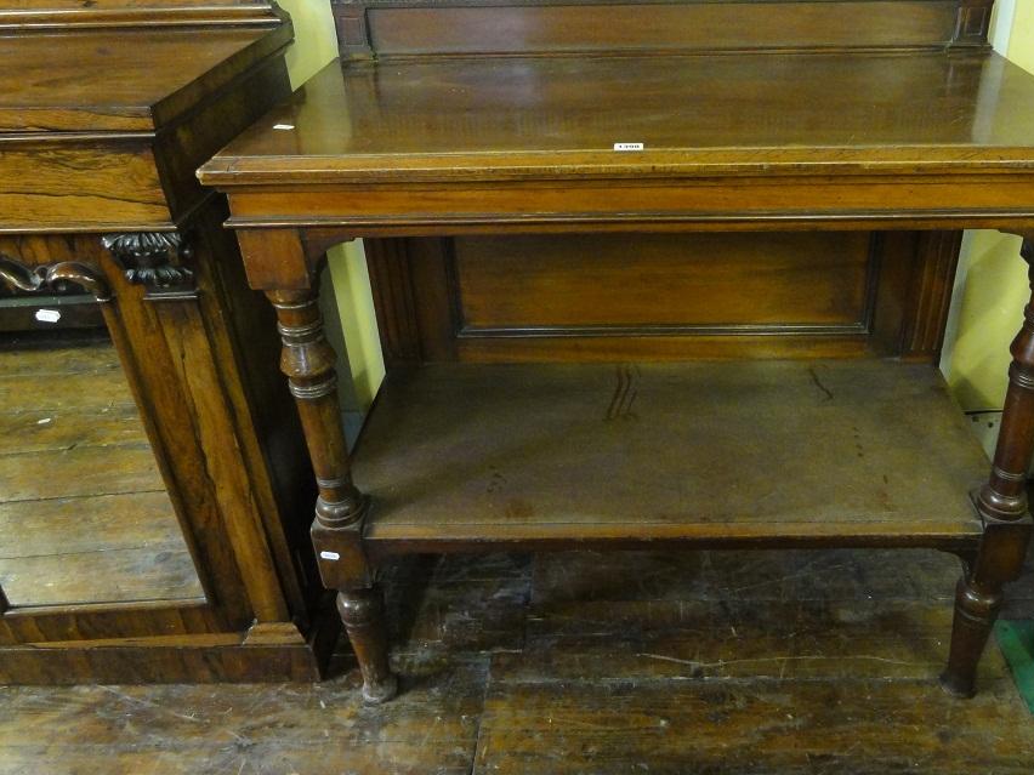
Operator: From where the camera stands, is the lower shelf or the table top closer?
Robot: table top
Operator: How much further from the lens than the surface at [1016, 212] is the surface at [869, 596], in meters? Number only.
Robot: 0.52
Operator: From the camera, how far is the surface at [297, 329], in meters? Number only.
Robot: 1.34
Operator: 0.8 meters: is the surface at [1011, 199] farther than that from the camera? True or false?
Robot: True.
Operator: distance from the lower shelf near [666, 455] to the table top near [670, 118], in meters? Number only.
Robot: 0.48
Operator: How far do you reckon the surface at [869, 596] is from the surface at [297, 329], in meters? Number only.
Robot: 0.94
